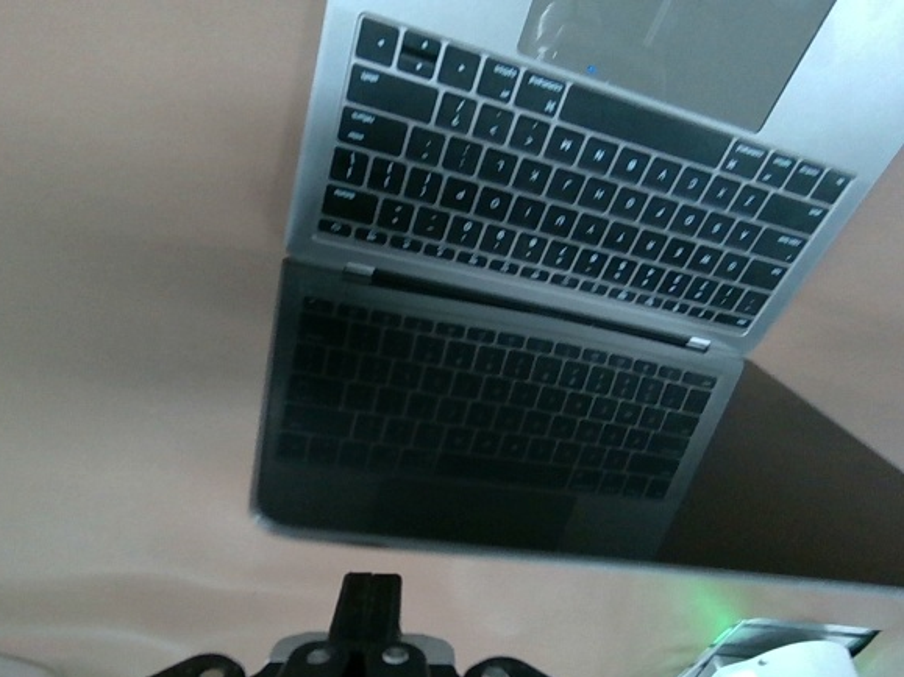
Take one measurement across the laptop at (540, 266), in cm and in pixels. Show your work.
True span ≈ 30.4 cm
Endpoints: (287, 251), (801, 283)
Span in the image = √((801 − 287)² + (283 − 251)²) = 515 px
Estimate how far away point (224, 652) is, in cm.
52.8
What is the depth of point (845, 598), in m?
0.612
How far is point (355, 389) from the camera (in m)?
0.224
